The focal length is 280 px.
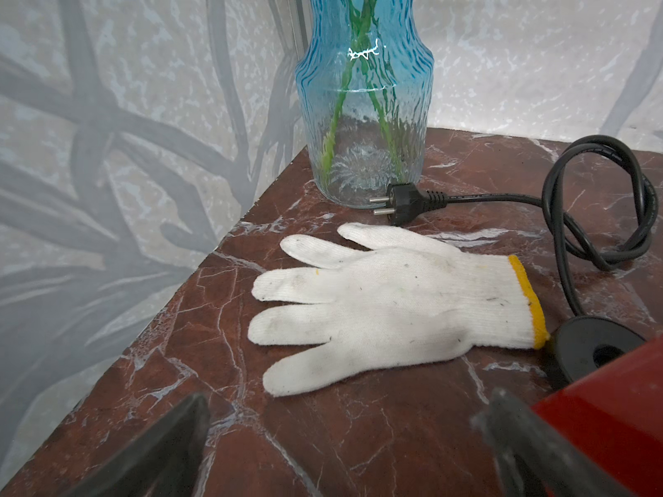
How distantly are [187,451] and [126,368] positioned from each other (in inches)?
6.41

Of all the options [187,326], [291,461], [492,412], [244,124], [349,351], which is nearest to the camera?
[492,412]

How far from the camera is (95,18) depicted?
203mm

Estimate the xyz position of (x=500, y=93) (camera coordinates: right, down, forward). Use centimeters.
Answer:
(22.1, -18.9, 35.0)

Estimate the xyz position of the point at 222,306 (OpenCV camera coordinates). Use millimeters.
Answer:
(-88, 44, 233)

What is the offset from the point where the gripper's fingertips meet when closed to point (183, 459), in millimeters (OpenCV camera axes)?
(-49, 8, -10)

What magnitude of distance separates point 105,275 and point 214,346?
116 mm

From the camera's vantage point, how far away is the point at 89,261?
23.1cm

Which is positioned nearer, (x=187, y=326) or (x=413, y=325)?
(x=413, y=325)

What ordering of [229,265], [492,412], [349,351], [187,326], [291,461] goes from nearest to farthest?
[492,412] < [291,461] < [349,351] < [187,326] < [229,265]

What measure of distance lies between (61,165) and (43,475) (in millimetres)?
182

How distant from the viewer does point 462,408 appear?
0.536 feet

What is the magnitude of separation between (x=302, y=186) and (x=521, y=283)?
0.234 metres

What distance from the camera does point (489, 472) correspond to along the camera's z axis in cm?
14.3

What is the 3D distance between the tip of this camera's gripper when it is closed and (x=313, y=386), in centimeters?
9.1

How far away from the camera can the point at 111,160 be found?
9.05 inches

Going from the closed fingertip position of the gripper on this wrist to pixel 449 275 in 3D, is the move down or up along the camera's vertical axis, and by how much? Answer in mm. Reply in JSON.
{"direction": "up", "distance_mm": 30}

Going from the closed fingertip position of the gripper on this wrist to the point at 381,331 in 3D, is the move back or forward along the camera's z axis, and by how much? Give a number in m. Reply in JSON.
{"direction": "forward", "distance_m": 0.096}

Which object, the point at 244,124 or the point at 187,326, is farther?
the point at 244,124

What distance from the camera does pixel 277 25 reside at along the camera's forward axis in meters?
0.353

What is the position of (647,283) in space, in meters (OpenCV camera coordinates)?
(0.238, 0.025, 0.195)

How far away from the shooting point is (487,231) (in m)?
0.247

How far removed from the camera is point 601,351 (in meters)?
0.157

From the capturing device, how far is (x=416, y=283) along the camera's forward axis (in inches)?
8.37

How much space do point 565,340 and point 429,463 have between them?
105 millimetres

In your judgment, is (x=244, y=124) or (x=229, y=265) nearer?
(x=229, y=265)

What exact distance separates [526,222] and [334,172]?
0.185 m
